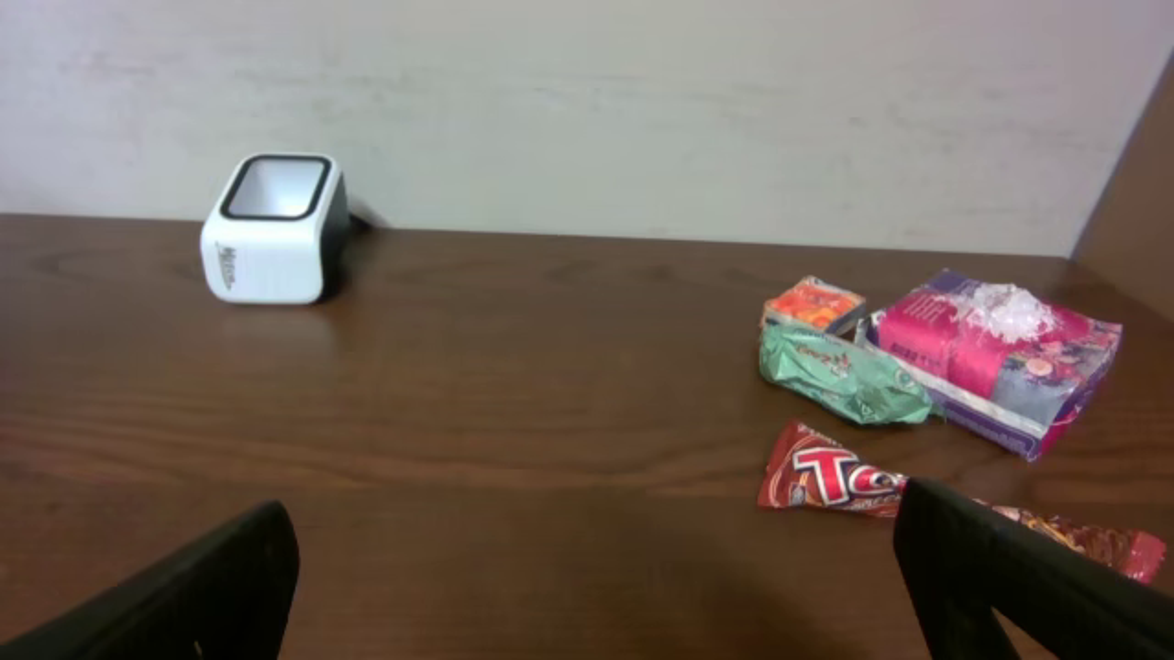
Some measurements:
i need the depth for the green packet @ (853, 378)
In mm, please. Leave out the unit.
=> 378
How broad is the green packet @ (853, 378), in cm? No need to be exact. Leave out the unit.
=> 4
